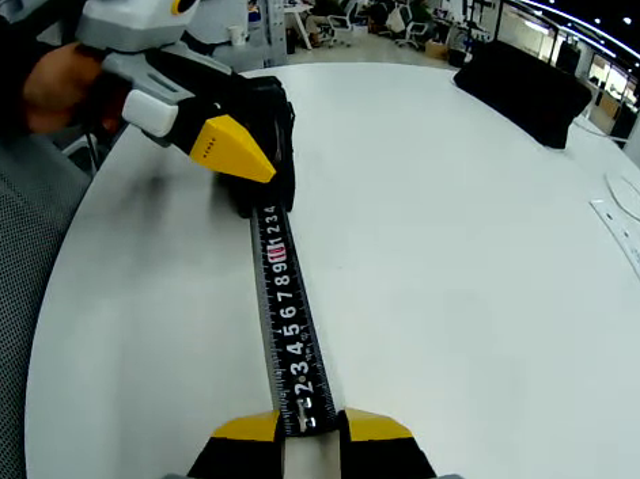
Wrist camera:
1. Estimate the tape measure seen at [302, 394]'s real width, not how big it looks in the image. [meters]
0.023
